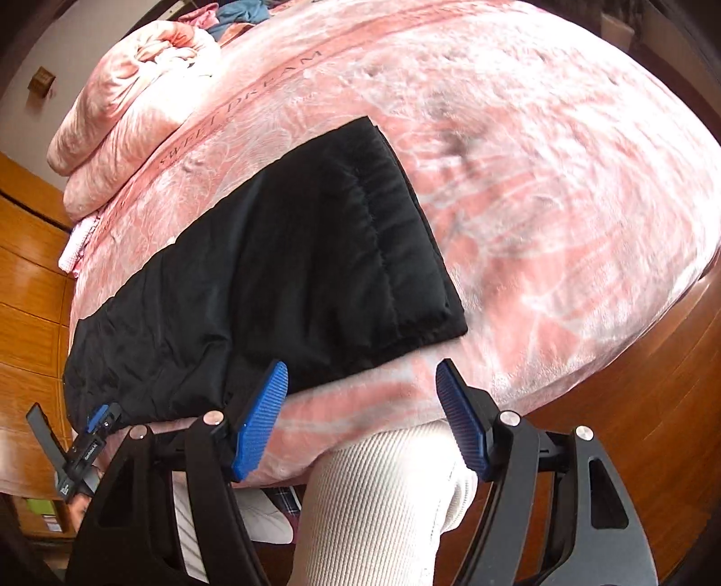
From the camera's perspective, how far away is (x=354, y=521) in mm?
122

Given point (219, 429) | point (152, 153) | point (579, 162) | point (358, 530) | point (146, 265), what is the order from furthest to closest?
point (152, 153) > point (146, 265) > point (579, 162) > point (358, 530) > point (219, 429)

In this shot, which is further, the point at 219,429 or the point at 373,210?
the point at 373,210

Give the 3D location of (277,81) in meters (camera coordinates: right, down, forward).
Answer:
(-0.144, -0.366, 0.351)

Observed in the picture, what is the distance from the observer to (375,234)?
158 millimetres

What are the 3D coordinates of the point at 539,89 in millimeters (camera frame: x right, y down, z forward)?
(189, -220, 185)

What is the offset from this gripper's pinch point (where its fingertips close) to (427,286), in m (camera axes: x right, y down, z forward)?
(0.032, -0.041, 0.007)

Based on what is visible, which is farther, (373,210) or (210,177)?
(210,177)

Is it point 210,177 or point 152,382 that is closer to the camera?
point 152,382

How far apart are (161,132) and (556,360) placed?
841mm

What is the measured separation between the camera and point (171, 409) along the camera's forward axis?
204 millimetres

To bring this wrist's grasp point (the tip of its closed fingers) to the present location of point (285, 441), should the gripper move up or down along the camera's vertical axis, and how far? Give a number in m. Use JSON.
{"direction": "down", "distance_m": 0.057}

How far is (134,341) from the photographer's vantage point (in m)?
0.245

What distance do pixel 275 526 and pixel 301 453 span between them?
0.574m

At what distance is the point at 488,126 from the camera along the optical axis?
7.49 inches

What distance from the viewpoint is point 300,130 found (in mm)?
276

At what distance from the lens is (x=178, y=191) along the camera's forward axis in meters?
0.352

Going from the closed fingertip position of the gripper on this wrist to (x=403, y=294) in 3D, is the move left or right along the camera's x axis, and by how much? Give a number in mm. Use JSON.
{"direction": "right", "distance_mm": 20}

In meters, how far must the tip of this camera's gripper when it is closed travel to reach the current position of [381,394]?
0.022

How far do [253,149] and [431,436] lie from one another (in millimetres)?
361

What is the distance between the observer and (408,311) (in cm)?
13.7

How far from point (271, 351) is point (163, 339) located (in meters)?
0.162

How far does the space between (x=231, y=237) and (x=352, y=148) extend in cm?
12.8

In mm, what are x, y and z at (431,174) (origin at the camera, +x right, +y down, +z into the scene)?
(54, -96, 200)

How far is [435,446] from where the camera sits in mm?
140

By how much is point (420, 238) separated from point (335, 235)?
54mm

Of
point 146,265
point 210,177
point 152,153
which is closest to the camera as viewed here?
point 146,265
